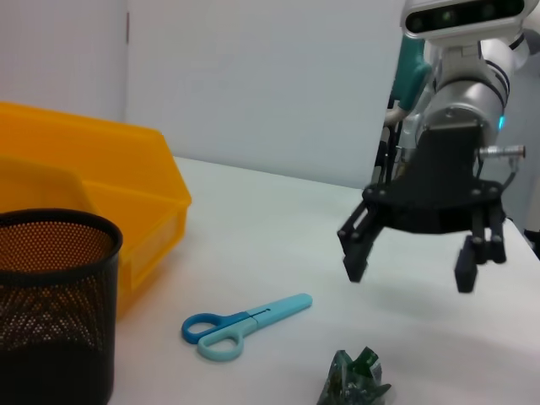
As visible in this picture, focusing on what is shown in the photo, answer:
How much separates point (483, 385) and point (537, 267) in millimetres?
260

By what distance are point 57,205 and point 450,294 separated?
362mm

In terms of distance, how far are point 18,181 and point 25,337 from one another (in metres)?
0.135

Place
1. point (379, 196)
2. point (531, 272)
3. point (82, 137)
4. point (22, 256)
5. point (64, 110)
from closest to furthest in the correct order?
point (22, 256)
point (379, 196)
point (82, 137)
point (531, 272)
point (64, 110)

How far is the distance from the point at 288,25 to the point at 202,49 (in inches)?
5.17

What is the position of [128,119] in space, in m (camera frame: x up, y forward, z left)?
(0.136, 0.825, 0.216)

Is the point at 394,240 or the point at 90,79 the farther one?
the point at 90,79

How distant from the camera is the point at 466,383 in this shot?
0.378m

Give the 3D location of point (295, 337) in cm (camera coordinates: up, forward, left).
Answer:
(-10.4, 40.4, -2.5)

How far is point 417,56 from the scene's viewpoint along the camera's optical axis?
5.060ft

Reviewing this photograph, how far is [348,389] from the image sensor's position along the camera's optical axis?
12.82 inches

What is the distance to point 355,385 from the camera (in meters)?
0.327

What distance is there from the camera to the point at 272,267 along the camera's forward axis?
1.661ft

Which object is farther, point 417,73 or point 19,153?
point 417,73

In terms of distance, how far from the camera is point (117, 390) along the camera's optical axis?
1.078ft

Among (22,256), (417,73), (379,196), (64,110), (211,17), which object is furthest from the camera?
(417,73)

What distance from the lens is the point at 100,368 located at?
29.9 cm

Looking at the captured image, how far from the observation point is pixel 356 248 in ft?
1.182

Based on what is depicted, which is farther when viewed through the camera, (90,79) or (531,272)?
(90,79)

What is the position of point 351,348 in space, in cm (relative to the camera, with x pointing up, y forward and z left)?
(-11.2, 39.9, -6.7)

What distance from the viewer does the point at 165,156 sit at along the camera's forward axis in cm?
47.1

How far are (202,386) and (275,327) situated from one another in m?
0.090

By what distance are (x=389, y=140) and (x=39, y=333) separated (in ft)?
7.357
